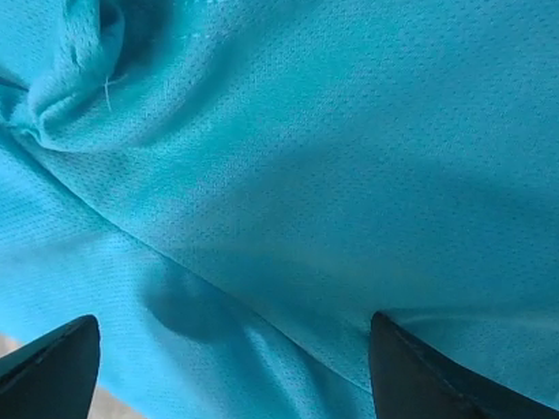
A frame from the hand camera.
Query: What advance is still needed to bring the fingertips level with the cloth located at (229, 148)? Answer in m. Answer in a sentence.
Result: Looking down the gripper's axis, the fingertips are behind the cloth by 0.023 meters.
